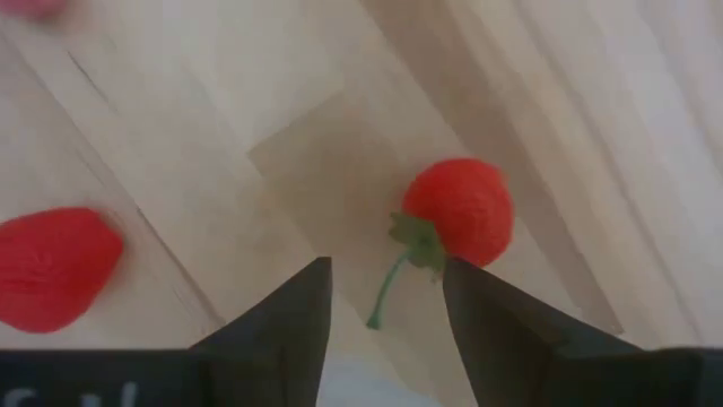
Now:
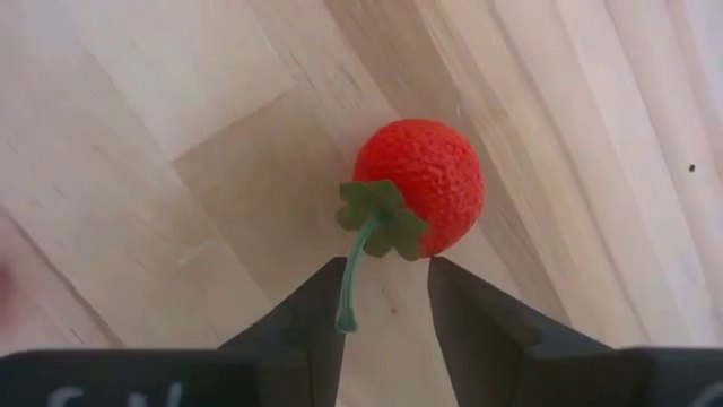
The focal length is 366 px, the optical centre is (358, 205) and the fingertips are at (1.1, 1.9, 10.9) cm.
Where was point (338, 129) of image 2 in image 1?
[385, 127]
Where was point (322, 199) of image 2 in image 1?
[373, 188]
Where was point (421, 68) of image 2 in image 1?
[457, 65]
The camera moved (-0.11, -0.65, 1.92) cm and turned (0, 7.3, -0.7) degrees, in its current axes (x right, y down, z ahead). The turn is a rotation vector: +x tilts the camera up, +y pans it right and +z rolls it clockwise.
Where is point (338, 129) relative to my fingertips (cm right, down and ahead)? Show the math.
Same point in image 1: (385, 127)
Lens distortion: small
Without the rotation = (385, 127) rotated by (0, -7.3, 0.7) degrees = (339, 127)
Shift in y = 127 - 129 = -2 px, too small to triangulate
Depth: about 11.9 cm
Right of the camera = (x - centre x) * depth / focal length = (338 - 358) * 11.9 / 366 = -0.7 cm
Down from the camera = (y - centre y) * depth / focal length = (129 - 205) * 11.9 / 366 = -2.5 cm
From the fingertips = (right, down, depth) - fingertips = (-0.7, -2.5, 11.9) - (1.1, 1.9, 10.9) = (-1.8, -4.4, 1.0) cm
Between the fingers? no
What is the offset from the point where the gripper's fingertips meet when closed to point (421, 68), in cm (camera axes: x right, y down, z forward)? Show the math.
Same point in image 1: (457, 65)
Lens distortion: small
Without the rotation = (457, 65) rotated by (0, -7.3, 0.7) degrees = (410, 70)
Shift in x = 410 - 421 = -11 px
Pixels from centre = 410 - 358 = 52 px
Depth = (focal length * move right - pixels from centre * move ahead) / shift = (366 * (-0.11) - 52 * 1.92) / (-11) = (-40.26 - 99.84) / (-11) = -140.1 / (-11) = 12.7 cm
Right of the camera = (x - centre x) * depth / focal length = (421 - 358) * 12.7 / 366 = 2.2 cm
Down from the camera = (y - centre y) * depth / focal length = (68 - 205) * 12.7 / 366 = -4.8 cm
From the fingertips = (right, down, depth) - fingertips = (2.2, -4.8, 12.7) - (1.1, 1.9, 10.9) = (1.1, -6.7, 1.8) cm
Between the fingers? no
